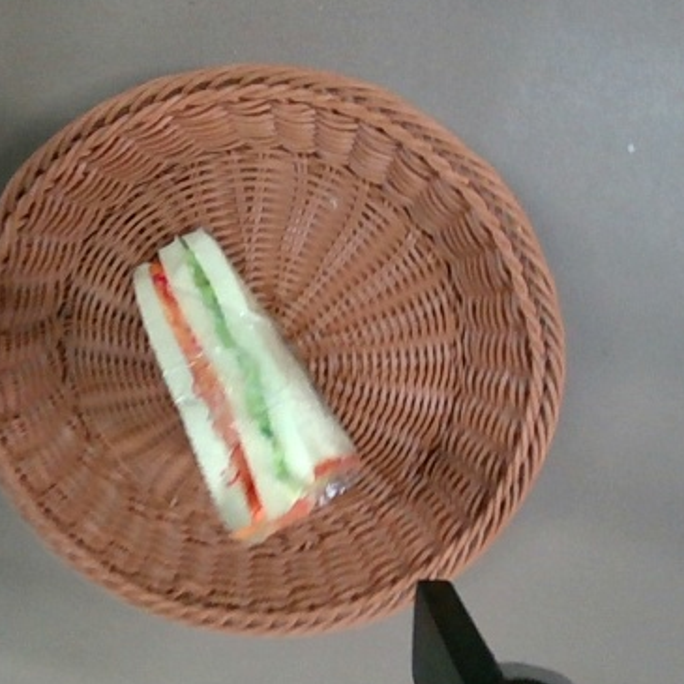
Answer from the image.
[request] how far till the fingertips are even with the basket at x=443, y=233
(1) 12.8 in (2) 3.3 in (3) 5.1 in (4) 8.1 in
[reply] 4
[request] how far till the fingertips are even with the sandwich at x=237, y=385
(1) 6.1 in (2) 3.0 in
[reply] 1
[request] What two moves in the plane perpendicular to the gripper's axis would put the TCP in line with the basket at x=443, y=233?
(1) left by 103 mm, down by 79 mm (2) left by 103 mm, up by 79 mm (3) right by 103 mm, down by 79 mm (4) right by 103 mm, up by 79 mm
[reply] 4
